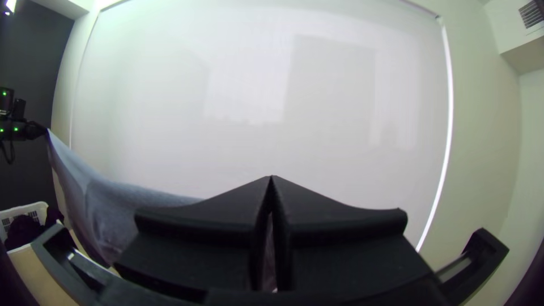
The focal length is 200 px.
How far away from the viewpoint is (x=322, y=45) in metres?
0.561

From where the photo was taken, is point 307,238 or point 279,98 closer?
point 307,238

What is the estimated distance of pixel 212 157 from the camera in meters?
0.580

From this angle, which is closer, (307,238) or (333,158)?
(307,238)

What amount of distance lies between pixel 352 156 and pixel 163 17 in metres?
0.884

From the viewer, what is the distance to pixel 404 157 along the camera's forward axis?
53.0 cm

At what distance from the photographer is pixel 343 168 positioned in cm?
54.6

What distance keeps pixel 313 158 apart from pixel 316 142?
4.9cm

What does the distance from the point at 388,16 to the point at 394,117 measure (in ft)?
1.278

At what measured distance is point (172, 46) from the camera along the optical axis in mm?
603

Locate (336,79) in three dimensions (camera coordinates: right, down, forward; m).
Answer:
(0.194, -0.153, 0.556)

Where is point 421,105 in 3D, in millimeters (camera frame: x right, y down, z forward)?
(520, -87, 531)

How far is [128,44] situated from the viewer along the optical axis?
0.626 m

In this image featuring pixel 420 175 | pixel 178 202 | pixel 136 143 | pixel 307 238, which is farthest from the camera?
pixel 136 143

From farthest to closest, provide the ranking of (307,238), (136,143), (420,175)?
1. (136,143)
2. (420,175)
3. (307,238)

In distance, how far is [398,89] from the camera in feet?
1.769

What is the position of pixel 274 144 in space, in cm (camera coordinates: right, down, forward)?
(0.6, 4.1, 56.5)

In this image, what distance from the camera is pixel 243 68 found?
1.900ft

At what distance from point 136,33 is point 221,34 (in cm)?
44.1

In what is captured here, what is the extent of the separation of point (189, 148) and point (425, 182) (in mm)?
819

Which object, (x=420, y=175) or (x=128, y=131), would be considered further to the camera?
(x=128, y=131)

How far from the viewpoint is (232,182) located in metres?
0.574

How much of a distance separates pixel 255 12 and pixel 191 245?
697 mm
